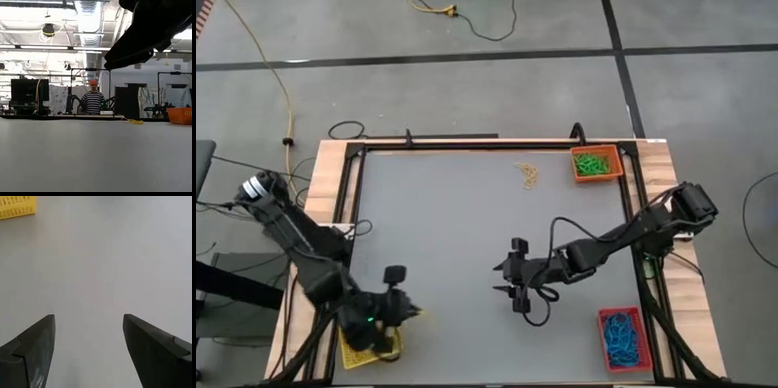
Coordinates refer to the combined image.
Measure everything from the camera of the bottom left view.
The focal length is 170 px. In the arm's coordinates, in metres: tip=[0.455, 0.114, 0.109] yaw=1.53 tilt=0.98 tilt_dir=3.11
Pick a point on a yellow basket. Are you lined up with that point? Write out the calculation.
Yellow basket: at (5, 206)
Spot straight below the gripper: (84, 363)
Error right in the image: about -0.133 m
Error up in the image: about 0.251 m
Image right, in the arm's axes = (cos(yaw), sin(yaw)) = (cos(1.53), sin(1.53)) = (0.041, 0.999)
Image up, in the arm's axes = (-sin(yaw), cos(yaw)) = (-0.999, 0.041)
Move = error right * image right + error up * image up = -0.133 * (0.041, 0.999) + 0.251 * (-0.999, 0.041) = (-0.256, -0.123) m
New position = tip + move = (0.455, 0.114) + (-0.256, -0.123) = (0.199, -0.009) m
Distance to move = sqrt((-0.256)^2 + (-0.123)^2) = 0.284 m
Lined up (within 0.02 m)? 0.284 >= 0.02, so no
